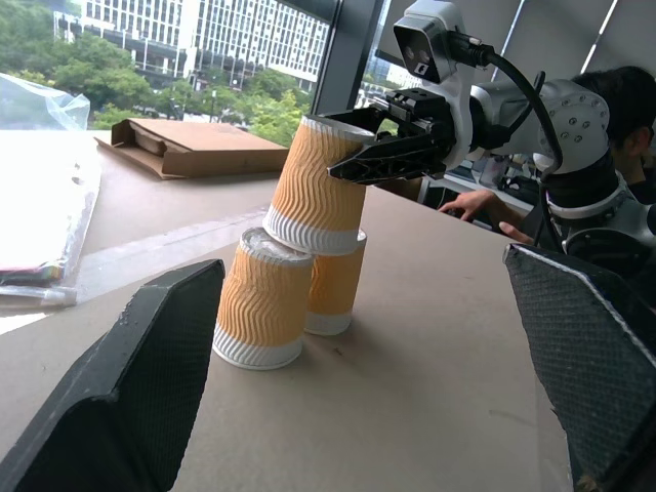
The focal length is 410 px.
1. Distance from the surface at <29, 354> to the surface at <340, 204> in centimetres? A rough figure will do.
distance from the surface at <340, 204> to the surface at <29, 354> is roughly 21 cm
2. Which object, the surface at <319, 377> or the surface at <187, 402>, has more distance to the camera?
Measured from the camera, the farther of the surface at <319, 377> and the surface at <187, 402> is the surface at <319, 377>.
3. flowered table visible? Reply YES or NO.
NO
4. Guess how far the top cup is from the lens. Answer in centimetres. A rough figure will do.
The distance between the lens and the top cup is 27 cm.
